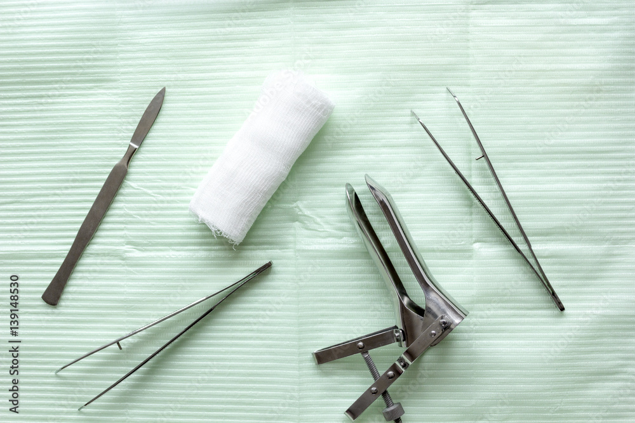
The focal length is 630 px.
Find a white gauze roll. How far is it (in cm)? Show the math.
Position in the image: (261, 154)
Opposite edges: (210, 227), (309, 82)
Span in the image = √((309 − 210)² + (227 − 82)²) = 176 px
True span ≈ 10.6 cm
Depth = focal length × true span ÷ span in the image = 630 × 10.6 ÷ 176 = 37.9 cm
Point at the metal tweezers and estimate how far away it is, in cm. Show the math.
Position in the image: (507, 202)
Opposite edges: (448, 88), (562, 311)
Span in the image = √((562 − 448)² + (311 − 88)²) = 250 px
True span ≈ 15.6 cm
Depth = focal length × true span ÷ span in the image = 630 × 15.6 ÷ 250 = 39.3 cm
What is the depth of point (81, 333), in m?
0.40
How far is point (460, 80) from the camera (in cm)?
40.0
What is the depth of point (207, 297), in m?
0.39
